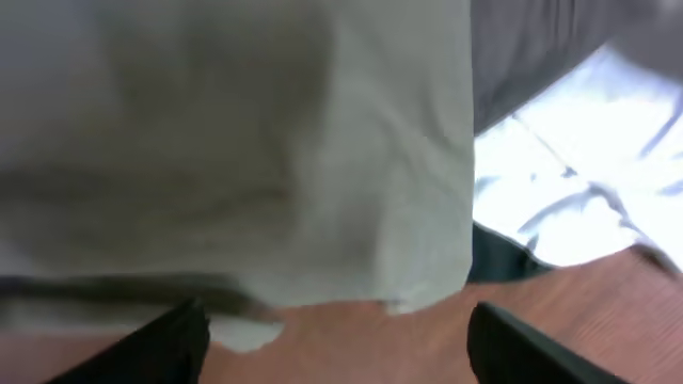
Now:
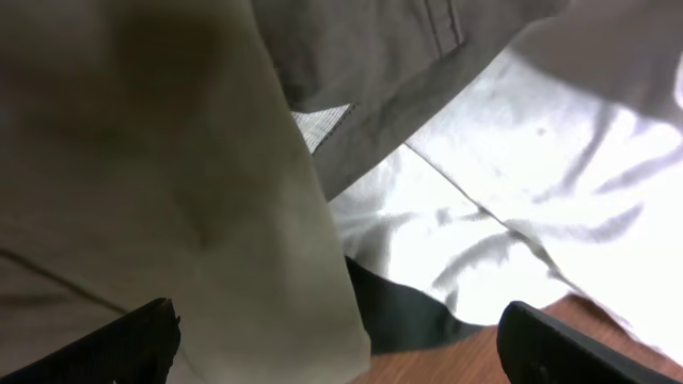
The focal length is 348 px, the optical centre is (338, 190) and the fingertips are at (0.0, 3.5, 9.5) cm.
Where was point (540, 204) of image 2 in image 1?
[623, 165]
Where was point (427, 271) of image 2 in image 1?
[515, 219]
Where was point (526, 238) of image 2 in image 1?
[605, 193]
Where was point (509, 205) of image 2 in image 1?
[594, 166]
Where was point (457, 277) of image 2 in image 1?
[540, 224]
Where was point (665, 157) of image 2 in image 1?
out of view
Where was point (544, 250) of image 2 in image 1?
[620, 202]
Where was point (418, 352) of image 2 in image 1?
[499, 284]
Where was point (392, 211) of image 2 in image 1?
[490, 168]
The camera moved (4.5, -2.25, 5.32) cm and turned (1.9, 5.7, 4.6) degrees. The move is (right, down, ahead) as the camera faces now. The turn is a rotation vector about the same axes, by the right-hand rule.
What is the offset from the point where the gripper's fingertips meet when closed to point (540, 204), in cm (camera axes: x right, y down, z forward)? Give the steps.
In image 1: (623, 165)
Lens distortion: small
Without the rotation = (623, 165) rotated by (-1.9, -5.7, -4.6) degrees = (567, 158)
Disparity in y = 158 − 204 = -46 px
Pixels from centre = 158 − 190 = -32 px
Depth = (focal length × move down − pixels from centre × move ahead) / disparity = (348 × (-2.25) − (-32) × 5.32) / (-46) = (-783 − (-170.24)) / (-46) = -612.76 / (-46) = 13.3 cm
Right of the camera = (x − centre x) × depth / focal length = (540 − 338) × 13.3 / 348 = 7.7 cm
Down from the camera = (y − centre y) × depth / focal length = (204 − 190) × 13.3 / 348 = 0.5 cm
From the fingertips = (right, down, depth) − fingertips = (7.7, 0.5, 13.3) − (0.0, 3.5, 9.5) = (7.7, -3.0, 3.8) cm
Between the fingers? no
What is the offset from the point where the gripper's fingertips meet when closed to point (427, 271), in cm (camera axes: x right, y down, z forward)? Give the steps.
In image 1: (515, 219)
Lens distortion: small
Without the rotation = (515, 219) rotated by (-1.9, -5.7, -4.6) degrees = (476, 217)
Disparity in y = 217 − 271 = -54 px
Pixels from centre = 217 − 190 = 27 px
Depth = (focal length × move down − pixels from centre × move ahead) / disparity = (348 × (-2.25) − 27 × 5.32) / (-54) = (-783 − 143.64) / (-54) = -926.64 / (-54) = 17.2 cm
Right of the camera = (x − centre x) × depth / focal length = (427 − 338) × 17.2 / 348 = 4.4 cm
Down from the camera = (y − centre y) × depth / focal length = (271 − 190) × 17.2 / 348 = 4.0 cm
From the fingertips = (right, down, depth) − fingertips = (4.4, 4.0, 17.2) − (0.0, 3.5, 9.5) = (4.4, 0.5, 7.7) cm
Between the fingers? no
